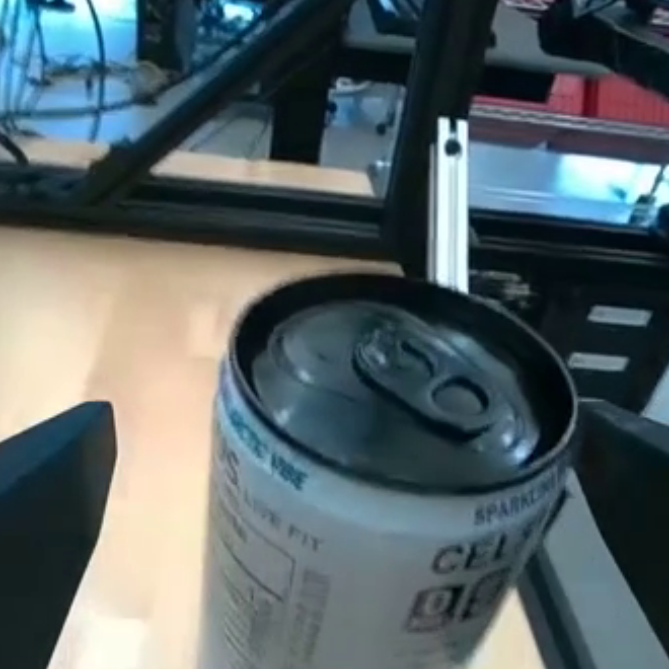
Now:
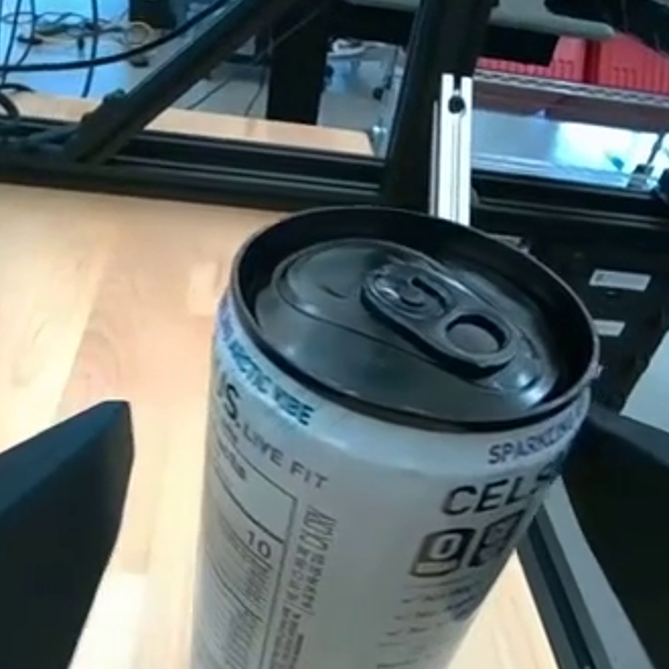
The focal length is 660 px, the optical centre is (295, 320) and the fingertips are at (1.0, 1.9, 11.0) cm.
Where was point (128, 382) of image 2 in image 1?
[131, 428]
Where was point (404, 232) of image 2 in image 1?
[394, 295]
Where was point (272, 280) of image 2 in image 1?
[268, 346]
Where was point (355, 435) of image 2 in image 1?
[346, 501]
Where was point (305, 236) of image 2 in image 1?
[299, 300]
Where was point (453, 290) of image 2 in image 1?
[440, 353]
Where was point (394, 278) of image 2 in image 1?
[383, 343]
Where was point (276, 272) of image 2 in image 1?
[272, 338]
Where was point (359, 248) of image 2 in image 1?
[351, 312]
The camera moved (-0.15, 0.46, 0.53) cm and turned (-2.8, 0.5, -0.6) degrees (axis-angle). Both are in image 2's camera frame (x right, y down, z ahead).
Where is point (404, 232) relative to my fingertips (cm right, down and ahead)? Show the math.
Match in image 1: (394, 295)
Lens distortion: small
Without the rotation = (394, 295) rotated by (2.8, -0.5, 0.6) degrees = (389, 264)
Parallax in y = 264 - 232 = 32 px
Pixels from centre = 264 - 320 = -56 px
Depth = (focal length * move down - pixels from centre * move ahead) / parallax = (660 * 0.46 - (-56) * 0.53) / 32 = (303.6 - (-29.68)) / 32 = 333.28 / 32 = 10.4 cm
Right of the camera = (x - centre x) * depth / focal length = (404 - 295) * 10.4 / 660 = 1.7 cm
Down from the camera = (y - centre y) * depth / focal length = (232 - 320) * 10.4 / 660 = -1.4 cm
From the fingertips = (right, down, depth) - fingertips = (1.7, -1.4, 10.4) - (1.0, 1.9, 11.0) = (0.7, -3.3, -0.6) cm
Between the fingers? no
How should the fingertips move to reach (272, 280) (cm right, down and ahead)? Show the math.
Match in image 1: (268, 346)
Lens distortion: small
Without the rotation = (268, 346) rotated by (2.8, -0.5, 0.6) degrees = (262, 313)
Parallax in y = 313 - 280 = 33 px
Pixels from centre = 313 - 320 = -7 px
Depth = (focal length * move down - pixels from centre * move ahead) / parallax = (660 * 0.46 - (-7) * 0.53) / 33 = (303.6 - (-3.71)) / 33 = 307.31 / 33 = 9.3 cm
Right of the camera = (x - centre x) * depth / focal length = (272 - 295) * 9.3 / 660 = -0.3 cm
Down from the camera = (y - centre y) * depth / focal length = (280 - 320) * 9.3 / 660 = -0.6 cm
From the fingertips = (right, down, depth) - fingertips = (-0.3, -0.6, 9.3) - (1.0, 1.9, 11.0) = (-1.3, -2.5, -1.7) cm
Between the fingers? no
